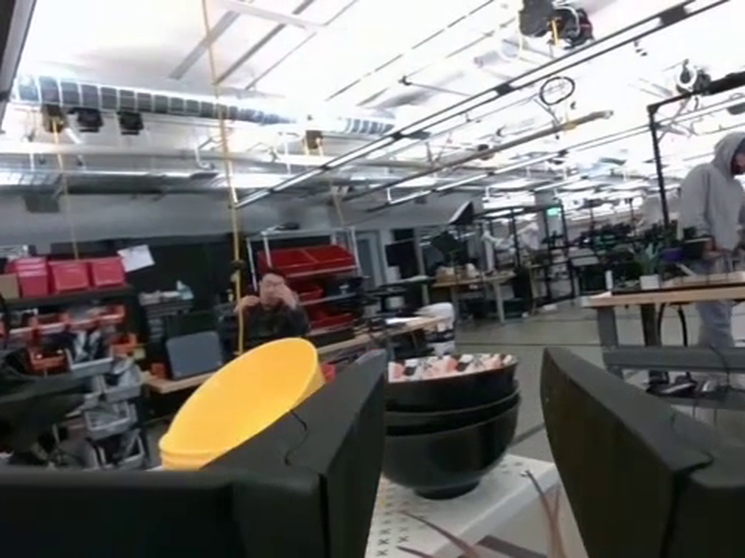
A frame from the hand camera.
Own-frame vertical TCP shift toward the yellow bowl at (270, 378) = down
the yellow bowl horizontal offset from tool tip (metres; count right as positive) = -0.12
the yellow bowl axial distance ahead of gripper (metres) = 0.24
